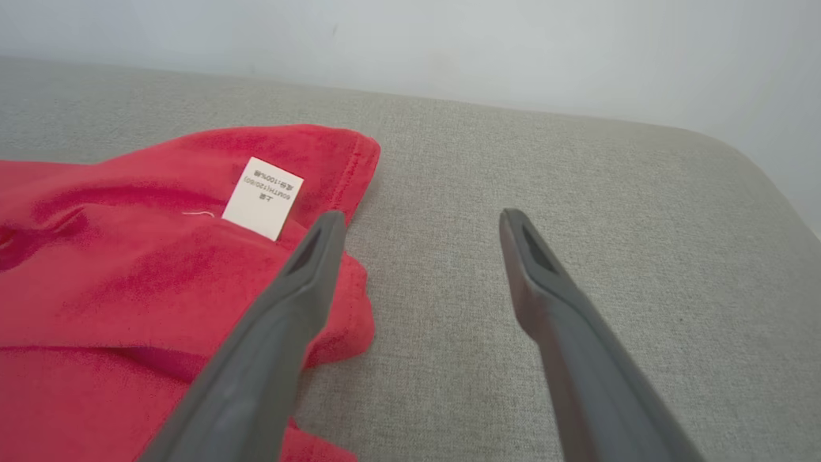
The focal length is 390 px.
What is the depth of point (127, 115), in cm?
30.3
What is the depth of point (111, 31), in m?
0.500
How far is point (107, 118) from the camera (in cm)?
29.8
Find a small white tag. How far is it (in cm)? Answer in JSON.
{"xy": [263, 195], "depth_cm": 18.2}
